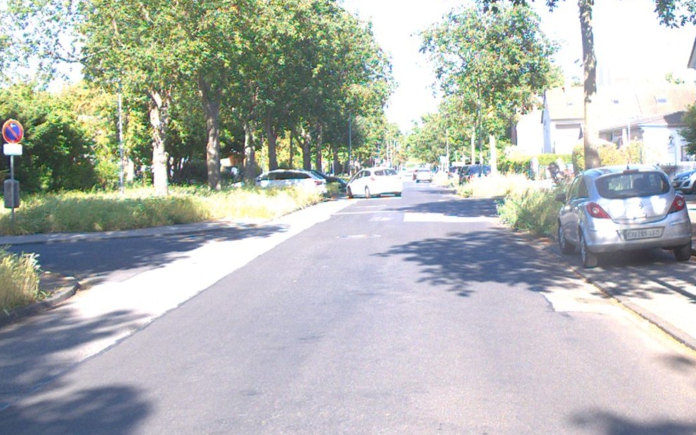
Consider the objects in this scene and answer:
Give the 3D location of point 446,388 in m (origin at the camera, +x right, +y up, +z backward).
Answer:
(0.69, -1.13, -7.39)

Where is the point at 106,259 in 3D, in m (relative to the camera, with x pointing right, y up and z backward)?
(-4.39, -0.72, -20.00)

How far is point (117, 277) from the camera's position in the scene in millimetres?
16618

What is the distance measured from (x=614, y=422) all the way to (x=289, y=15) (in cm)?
3405

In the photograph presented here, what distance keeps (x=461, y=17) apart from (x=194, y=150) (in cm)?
2524

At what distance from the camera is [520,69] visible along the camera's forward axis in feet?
171

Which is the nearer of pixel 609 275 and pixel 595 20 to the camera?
pixel 609 275

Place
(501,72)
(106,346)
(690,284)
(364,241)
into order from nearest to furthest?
(106,346) → (690,284) → (364,241) → (501,72)

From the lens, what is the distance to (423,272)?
1519cm

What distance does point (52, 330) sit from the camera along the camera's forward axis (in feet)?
37.5

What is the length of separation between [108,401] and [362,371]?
1829 millimetres

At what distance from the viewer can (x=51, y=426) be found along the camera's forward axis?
22.6ft

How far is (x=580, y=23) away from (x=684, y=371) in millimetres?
15781

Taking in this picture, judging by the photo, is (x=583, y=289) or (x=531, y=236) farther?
(x=531, y=236)

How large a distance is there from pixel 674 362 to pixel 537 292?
4784 millimetres

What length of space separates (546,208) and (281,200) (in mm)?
15453

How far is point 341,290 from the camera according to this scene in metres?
13.4

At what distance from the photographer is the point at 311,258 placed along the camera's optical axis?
18.2 metres

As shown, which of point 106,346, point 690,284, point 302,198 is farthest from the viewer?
point 302,198

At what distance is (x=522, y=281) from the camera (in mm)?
14369

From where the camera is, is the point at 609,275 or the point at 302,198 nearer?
the point at 609,275

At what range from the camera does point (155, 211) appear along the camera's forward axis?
98.8 ft

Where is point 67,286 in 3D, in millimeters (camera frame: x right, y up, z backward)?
(-3871, -902, -15260)
